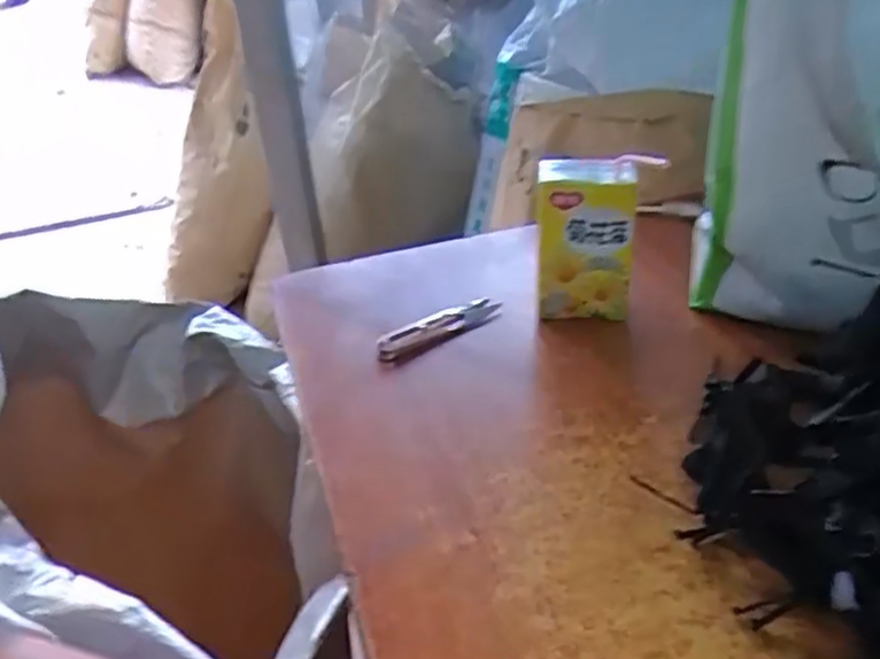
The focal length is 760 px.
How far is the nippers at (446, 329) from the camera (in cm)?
55.2
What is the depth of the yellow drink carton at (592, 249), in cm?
53.5
